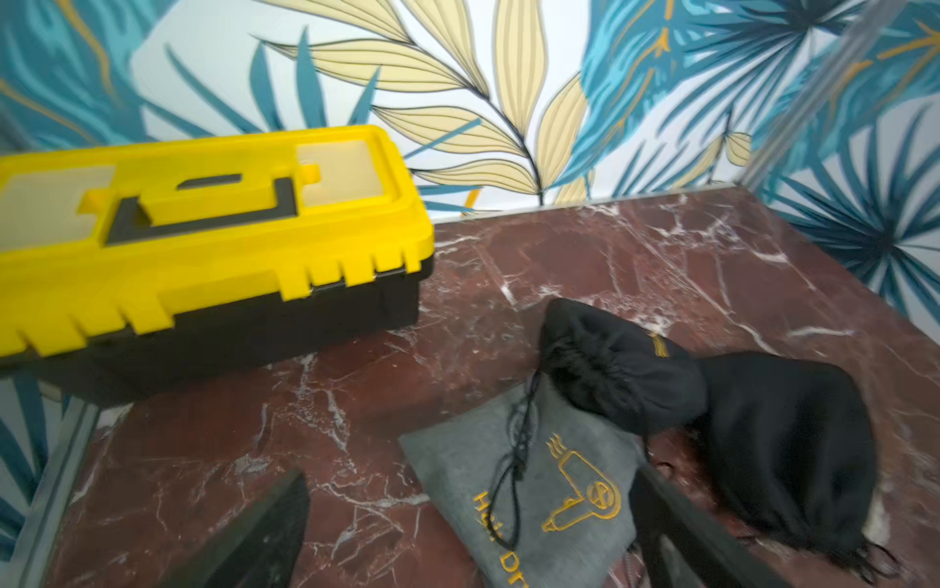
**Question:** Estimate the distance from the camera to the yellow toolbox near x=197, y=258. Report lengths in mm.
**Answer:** 247 mm.

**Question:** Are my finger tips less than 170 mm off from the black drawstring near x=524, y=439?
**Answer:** No.

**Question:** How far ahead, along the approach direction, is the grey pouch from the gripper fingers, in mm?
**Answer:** 88 mm.

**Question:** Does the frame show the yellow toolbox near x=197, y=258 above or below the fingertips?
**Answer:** Above.

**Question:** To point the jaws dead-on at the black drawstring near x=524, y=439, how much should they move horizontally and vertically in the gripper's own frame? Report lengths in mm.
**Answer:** Right by 51 mm / down by 162 mm.

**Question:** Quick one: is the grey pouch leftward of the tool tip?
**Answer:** No.

